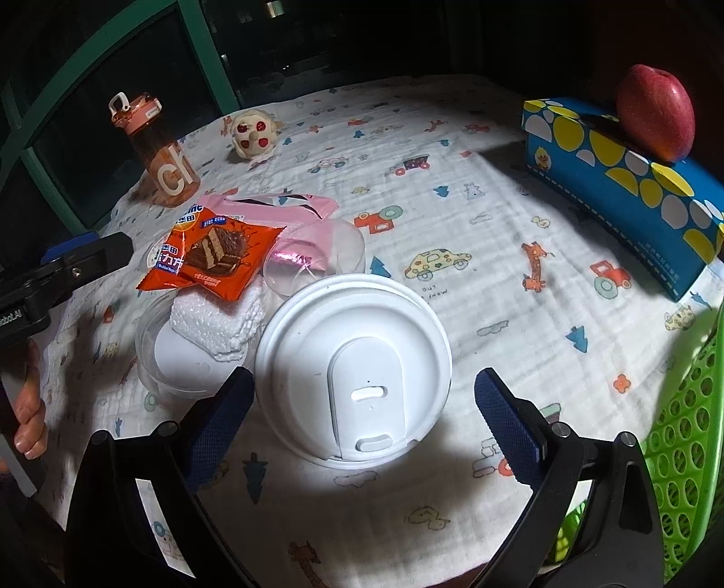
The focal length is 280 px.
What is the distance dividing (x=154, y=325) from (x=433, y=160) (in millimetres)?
319

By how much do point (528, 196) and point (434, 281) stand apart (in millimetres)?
143

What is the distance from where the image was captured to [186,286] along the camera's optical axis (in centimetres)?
16.4

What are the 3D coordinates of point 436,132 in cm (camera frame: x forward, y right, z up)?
(33.5, 10.1, 22.3)

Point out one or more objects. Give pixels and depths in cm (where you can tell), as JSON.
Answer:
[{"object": "blue tissue box", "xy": [625, 181]}, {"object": "white napkin", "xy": [217, 321], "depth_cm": 15.6}, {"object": "red apple", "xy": [656, 113]}, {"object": "orange snack wrapper", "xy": [213, 258], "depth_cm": 15.7}, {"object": "clear plastic cup", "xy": [181, 358]}, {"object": "white cup lid", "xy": [353, 362], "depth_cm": 10.8}]

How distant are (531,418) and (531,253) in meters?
0.151

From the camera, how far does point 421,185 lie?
26.2 centimetres

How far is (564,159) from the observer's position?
18.8 cm

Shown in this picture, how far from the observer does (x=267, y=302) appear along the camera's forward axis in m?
0.206

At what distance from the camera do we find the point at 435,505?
0.342 ft

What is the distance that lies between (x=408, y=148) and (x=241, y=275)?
27.2 cm

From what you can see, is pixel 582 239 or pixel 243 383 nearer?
pixel 243 383

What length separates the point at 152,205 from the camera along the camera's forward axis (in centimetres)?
43.5

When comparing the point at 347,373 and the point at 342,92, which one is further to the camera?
the point at 342,92

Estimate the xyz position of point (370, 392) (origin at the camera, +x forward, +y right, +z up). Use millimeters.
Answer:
(108, 3, -41)

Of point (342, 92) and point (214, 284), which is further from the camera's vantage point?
point (342, 92)

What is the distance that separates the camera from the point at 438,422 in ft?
0.436

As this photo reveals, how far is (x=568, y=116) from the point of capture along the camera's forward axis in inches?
6.20
